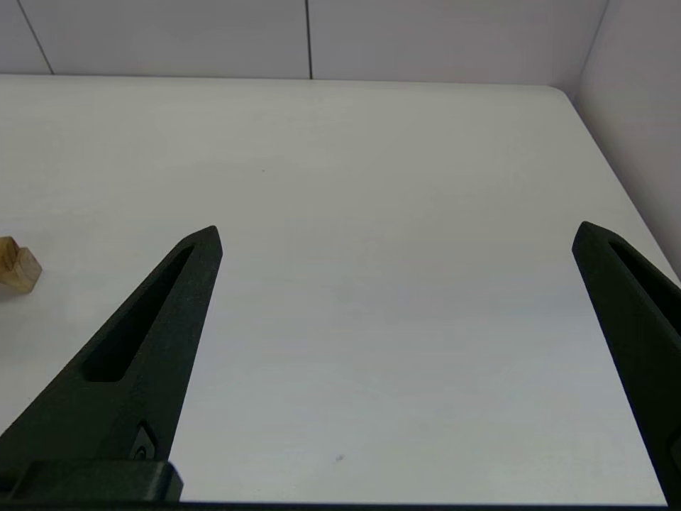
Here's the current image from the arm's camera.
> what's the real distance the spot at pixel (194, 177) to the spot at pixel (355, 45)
291 mm.
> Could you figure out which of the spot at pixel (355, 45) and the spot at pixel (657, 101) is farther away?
The spot at pixel (355, 45).
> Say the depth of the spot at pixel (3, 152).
534 mm.
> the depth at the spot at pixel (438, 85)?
644 mm.
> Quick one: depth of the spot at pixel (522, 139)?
541 mm.
